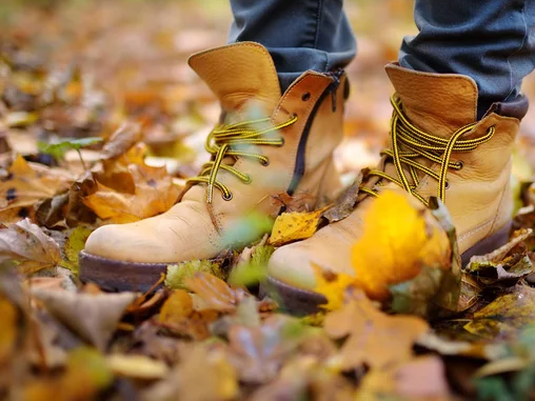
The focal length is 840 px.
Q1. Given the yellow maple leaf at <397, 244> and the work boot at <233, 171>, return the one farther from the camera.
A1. The work boot.

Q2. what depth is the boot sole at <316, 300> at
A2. About 76.1 cm.

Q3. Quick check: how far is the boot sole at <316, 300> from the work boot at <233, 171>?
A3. About 20.6 cm.

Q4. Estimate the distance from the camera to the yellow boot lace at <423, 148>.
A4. About 87.6 cm.

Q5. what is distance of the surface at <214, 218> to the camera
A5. About 88.0 cm.

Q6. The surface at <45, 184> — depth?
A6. About 99.3 cm.

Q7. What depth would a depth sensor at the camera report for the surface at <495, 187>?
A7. About 89.6 cm.

